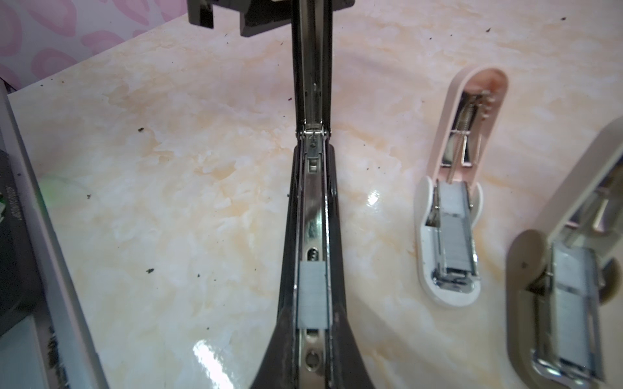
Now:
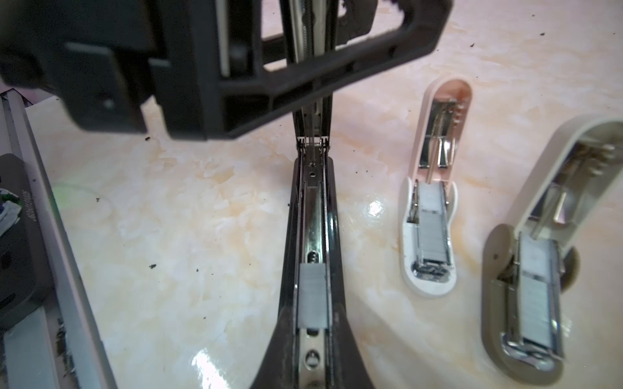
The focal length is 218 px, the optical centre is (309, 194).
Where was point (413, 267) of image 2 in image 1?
[433, 275]
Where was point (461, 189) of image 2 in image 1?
[485, 190]
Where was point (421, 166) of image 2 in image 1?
[444, 165]
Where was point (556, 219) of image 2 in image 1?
[595, 226]
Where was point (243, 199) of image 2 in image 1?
[246, 197]
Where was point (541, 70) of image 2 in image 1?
[563, 58]
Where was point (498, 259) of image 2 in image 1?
[528, 269]
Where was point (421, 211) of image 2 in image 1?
[442, 214]
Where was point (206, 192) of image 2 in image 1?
[206, 189]
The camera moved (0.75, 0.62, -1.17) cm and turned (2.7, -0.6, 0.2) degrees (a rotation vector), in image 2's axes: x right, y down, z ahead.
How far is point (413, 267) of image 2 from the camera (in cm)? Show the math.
In image 1: (433, 275)
Lens distortion: small
Without the rotation = (433, 275) rotated by (-2.7, 0.6, -0.2) degrees = (439, 287)
Parallax in x = 439 - 413 = 26 px
Pixels from centre = 439 - 309 = 130 px
Depth = (focal length * move right - pixels from centre * move ahead) / parallax = (218 * 0.75 - 130 * (-1.17)) / 26 = (163.5 - (-152.1)) / 26 = 315.6 / 26 = 12.1 cm
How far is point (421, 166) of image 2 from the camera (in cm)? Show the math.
In image 1: (444, 165)
Lens distortion: small
Without the rotation = (444, 165) rotated by (-2.7, 0.6, -0.2) degrees = (446, 175)
Parallax in x = 446 - 421 = 25 px
Pixels from centre = 446 - 309 = 137 px
Depth = (focal length * move right - pixels from centre * move ahead) / parallax = (218 * 0.75 - 137 * (-1.17)) / 25 = (163.5 - (-160.29)) / 25 = 323.79 / 25 = 13.0 cm
